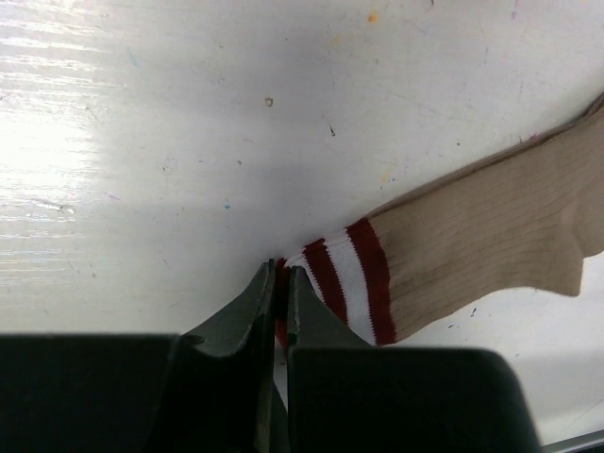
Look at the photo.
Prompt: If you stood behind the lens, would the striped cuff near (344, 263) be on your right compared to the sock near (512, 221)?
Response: No.

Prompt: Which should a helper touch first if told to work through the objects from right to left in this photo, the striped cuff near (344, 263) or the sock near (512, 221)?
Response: The sock.

